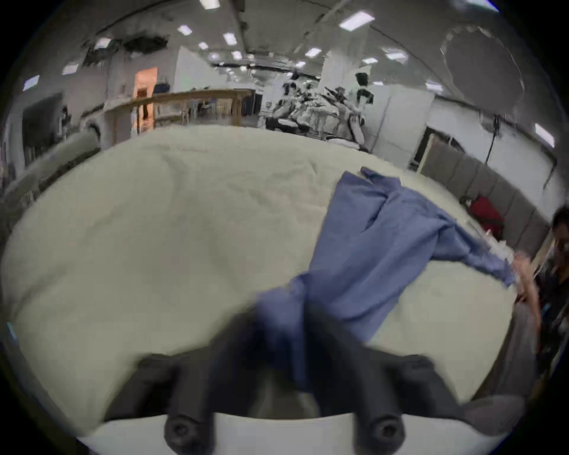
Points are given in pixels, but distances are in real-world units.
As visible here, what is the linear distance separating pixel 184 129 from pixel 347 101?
2.117 metres

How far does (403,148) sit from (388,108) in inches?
36.79

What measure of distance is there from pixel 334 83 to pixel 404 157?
13.026 feet

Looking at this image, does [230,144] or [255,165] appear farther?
[230,144]

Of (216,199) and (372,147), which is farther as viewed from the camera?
(372,147)

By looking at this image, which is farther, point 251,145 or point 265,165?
point 251,145

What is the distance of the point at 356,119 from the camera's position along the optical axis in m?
2.058

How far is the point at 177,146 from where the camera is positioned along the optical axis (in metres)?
0.397

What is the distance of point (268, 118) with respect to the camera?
3122mm

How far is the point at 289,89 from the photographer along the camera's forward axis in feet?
8.801

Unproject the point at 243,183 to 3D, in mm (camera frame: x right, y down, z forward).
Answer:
(-66, -72, 259)

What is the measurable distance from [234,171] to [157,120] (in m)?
2.958

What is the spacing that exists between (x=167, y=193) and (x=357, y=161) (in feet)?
2.097

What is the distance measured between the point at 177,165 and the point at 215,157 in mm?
88

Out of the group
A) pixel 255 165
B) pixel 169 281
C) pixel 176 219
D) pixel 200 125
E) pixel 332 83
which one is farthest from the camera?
pixel 332 83

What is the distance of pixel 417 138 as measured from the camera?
6.282 ft

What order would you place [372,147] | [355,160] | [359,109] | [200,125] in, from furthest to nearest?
[372,147] > [359,109] > [200,125] > [355,160]

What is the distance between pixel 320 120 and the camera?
11.717ft

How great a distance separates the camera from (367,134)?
3.021m

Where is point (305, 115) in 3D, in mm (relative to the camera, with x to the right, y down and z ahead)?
(602, -3213, 4103)

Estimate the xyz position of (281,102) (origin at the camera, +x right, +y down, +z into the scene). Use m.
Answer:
(-0.069, -2.744, 3.035)

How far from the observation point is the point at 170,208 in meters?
0.181

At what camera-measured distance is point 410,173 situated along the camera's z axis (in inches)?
33.79
